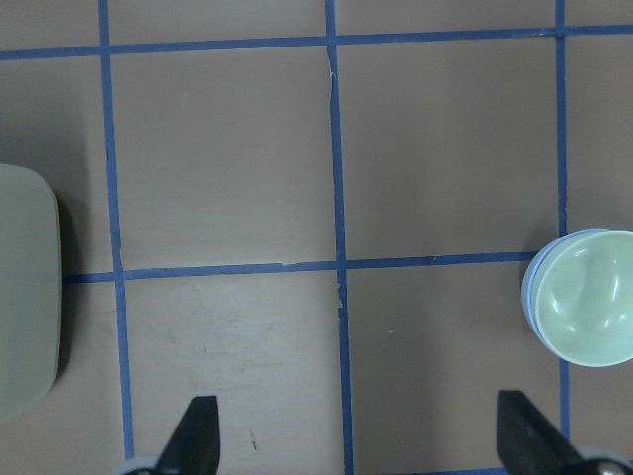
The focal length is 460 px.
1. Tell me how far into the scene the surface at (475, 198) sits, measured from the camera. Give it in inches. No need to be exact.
19 inches
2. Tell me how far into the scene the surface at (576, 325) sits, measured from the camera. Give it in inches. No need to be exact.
20 inches
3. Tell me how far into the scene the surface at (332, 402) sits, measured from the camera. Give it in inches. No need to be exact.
20 inches
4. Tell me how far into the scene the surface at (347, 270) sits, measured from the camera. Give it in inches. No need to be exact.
20 inches
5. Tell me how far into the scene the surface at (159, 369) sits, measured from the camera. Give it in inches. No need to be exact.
20 inches
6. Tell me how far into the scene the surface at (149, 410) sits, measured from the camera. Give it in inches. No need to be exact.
20 inches
